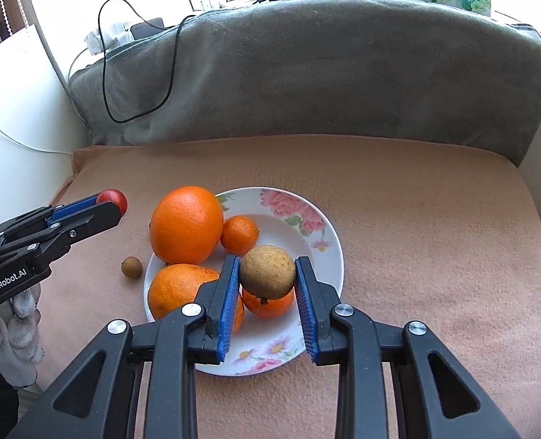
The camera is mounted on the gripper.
Find the depth of the surface at [268, 257]. (Unit: inches) Answer: 4.5 in
what depth is the surface at [199, 348] at
(Unit: inches) Answer: 2.6 in
How far from the camera would you say the surface at [82, 163] is in inches? Answer: 17.1 in
